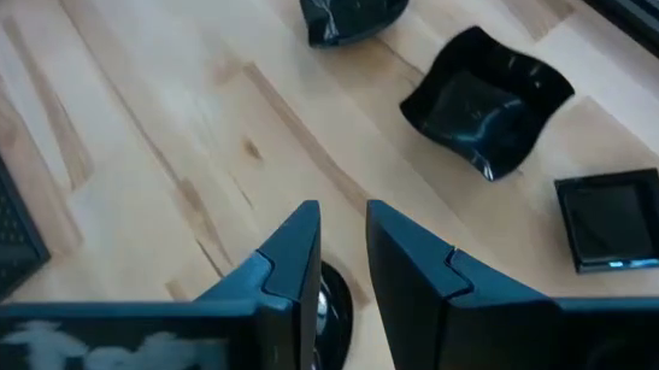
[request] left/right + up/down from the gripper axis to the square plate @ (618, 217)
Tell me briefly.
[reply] Move the gripper 19.1 centimetres right and 7.4 centimetres down.
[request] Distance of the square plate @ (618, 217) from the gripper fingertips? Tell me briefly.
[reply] It measures 24.3 centimetres.
